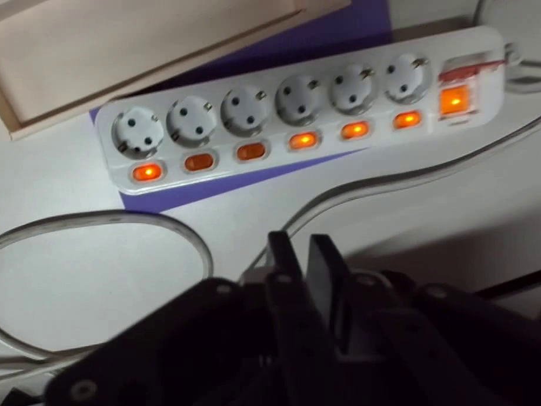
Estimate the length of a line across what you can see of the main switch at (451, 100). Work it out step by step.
Actual size: about 2.4 cm
Edge pixels: (440, 100), (470, 100)
Size in the image = 470 - 440 = 30 px
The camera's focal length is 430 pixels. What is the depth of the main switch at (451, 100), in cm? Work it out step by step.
Depth = focal length * actual size / size in the image = 430 * 2.4 / 30 = 34.4 cm
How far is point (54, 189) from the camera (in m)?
0.38
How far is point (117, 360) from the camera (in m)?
0.09
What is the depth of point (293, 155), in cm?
34.2
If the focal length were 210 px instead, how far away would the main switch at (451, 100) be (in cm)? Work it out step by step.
Depth = focal length * actual size / size in the image = 210 * 2.4 / 30 = 16.8 cm
